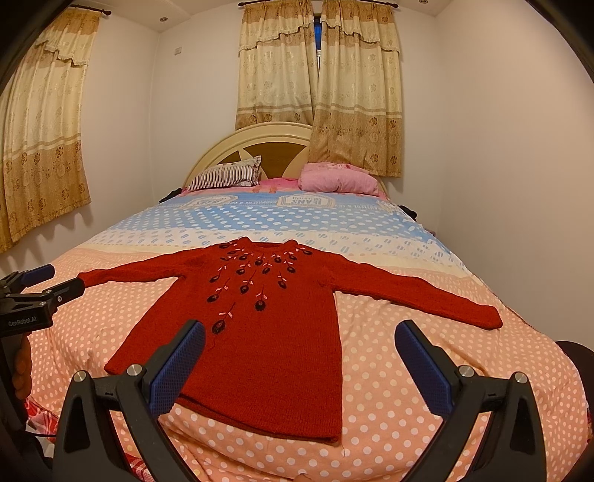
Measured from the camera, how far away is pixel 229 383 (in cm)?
25.0

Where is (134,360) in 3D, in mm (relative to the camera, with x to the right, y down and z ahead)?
(-247, 155, 252)

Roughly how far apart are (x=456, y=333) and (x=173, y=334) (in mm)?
481

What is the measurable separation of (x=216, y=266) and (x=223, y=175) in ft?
4.606

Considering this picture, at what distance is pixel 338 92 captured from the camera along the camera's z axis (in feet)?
5.071

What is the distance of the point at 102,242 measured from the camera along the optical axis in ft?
2.315

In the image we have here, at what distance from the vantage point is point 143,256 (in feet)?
1.952

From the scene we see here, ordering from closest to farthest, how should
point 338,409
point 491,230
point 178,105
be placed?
1. point 338,409
2. point 491,230
3. point 178,105

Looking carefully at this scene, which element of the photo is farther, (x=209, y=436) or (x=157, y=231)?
(x=157, y=231)

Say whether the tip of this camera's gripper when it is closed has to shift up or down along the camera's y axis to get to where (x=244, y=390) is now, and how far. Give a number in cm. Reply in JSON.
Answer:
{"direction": "down", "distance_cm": 12.7}

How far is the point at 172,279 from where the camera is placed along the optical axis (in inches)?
19.20

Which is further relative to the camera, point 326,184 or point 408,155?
point 408,155

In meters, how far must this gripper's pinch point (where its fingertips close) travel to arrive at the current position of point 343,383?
0.186

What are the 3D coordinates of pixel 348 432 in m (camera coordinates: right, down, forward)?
(0.054, 0.195, 0.196)

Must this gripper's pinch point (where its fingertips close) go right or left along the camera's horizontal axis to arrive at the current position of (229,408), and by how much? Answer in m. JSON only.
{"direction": "left", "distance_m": 0.082}

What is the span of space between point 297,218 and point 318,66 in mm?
1585

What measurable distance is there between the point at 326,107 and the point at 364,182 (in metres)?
0.781

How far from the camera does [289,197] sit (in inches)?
51.50

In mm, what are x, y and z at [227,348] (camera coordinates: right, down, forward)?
(-105, 132, 304)

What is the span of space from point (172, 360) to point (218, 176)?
6.067 ft

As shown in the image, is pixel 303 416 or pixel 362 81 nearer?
pixel 303 416

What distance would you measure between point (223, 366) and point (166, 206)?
49.51 inches

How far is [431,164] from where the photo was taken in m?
1.728

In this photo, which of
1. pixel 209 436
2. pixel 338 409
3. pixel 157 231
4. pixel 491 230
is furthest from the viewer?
pixel 491 230

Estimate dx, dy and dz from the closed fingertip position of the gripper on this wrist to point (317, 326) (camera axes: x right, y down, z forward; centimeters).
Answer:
(2.7, 7.3, 22.2)

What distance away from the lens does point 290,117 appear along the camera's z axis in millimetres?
1726

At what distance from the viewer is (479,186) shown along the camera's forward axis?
1.253 meters
